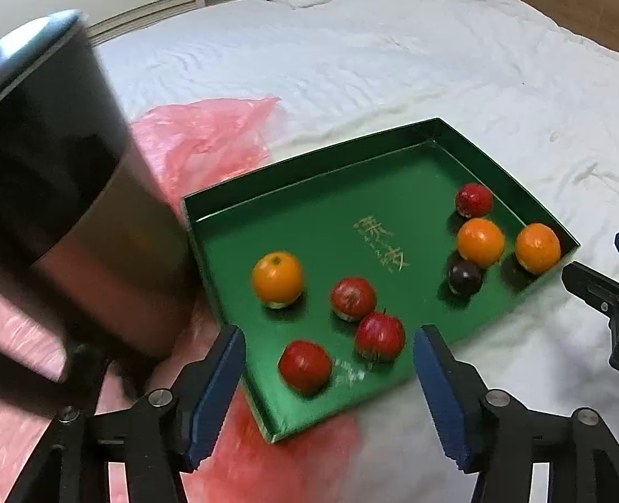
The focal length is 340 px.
Prompt: If you stretched a string from pixel column 398, row 30 straight to pixel column 66, row 123, how long would it be, in m? Just the number.
Response: 0.786

Prompt: Tell me the distance from the viewpoint to pixel column 268, row 386. Answer in m. Just the number.
Response: 0.211

Prompt: What distance separates pixel column 269, row 34 from the camera, in m? Just the number.
Response: 0.670

